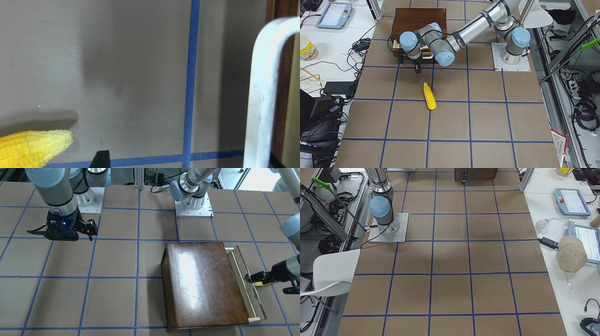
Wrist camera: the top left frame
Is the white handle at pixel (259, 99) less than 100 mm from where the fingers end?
yes
